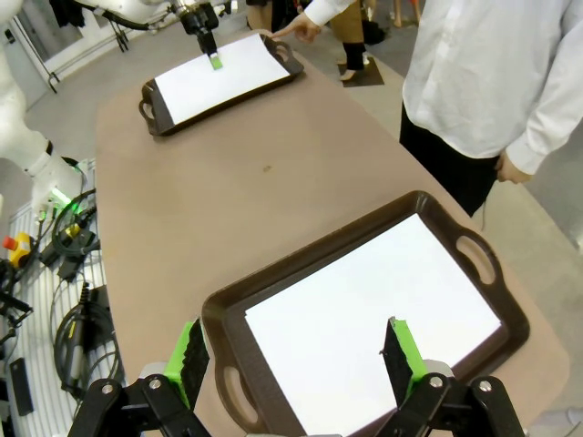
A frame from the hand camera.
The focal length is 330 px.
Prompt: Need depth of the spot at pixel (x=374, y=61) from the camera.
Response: 2110 millimetres.

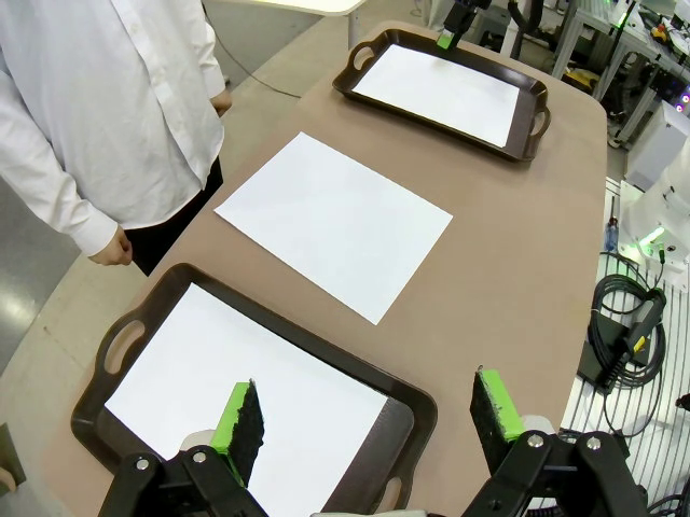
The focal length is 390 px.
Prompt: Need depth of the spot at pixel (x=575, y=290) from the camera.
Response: 523 millimetres.

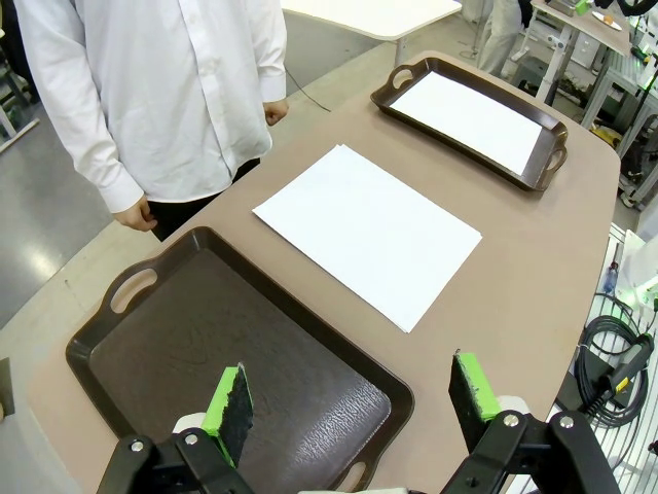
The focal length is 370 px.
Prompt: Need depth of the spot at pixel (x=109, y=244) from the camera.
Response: 1483 millimetres.

